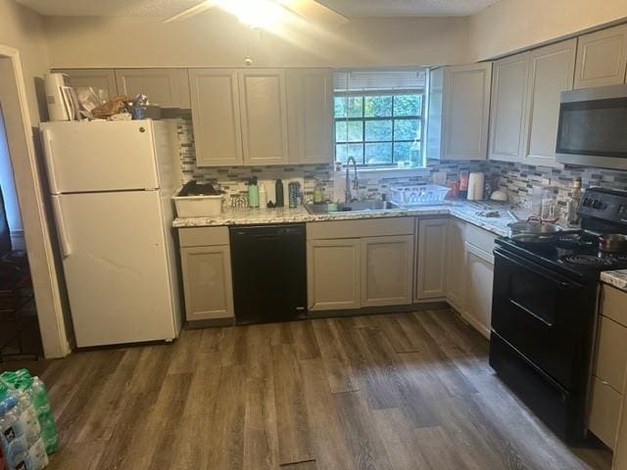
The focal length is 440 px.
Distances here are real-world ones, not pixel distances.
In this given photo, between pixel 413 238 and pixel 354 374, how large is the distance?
128 centimetres

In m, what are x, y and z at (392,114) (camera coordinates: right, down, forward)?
(0.73, -1.12, 4.05)

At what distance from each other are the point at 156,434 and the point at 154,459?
19cm

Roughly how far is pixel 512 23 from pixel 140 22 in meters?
2.72

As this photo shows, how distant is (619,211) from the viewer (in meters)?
2.40

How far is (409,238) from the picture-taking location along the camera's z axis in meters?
3.56

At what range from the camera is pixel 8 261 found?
3.38 m

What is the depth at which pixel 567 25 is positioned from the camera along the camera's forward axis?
2.52m

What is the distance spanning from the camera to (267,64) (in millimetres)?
3523

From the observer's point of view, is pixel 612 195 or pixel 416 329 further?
pixel 416 329

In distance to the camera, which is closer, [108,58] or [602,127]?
[602,127]

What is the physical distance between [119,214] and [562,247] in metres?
2.74

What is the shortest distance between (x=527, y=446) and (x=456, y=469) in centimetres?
41

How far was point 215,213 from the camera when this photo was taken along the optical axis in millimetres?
3438

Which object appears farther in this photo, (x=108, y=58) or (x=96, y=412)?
(x=108, y=58)

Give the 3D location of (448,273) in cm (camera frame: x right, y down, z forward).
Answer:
(112, 32, 364)

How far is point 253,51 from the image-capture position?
137 inches

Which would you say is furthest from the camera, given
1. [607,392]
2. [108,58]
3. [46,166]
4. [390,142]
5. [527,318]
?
[390,142]

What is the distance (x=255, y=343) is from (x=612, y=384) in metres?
2.21

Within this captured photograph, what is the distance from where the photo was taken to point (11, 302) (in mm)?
3283

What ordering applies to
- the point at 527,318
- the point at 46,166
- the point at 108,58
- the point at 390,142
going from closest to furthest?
the point at 527,318 → the point at 46,166 → the point at 108,58 → the point at 390,142

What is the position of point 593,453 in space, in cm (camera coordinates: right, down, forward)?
(132, 104, 207)

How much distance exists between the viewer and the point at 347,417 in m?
2.40
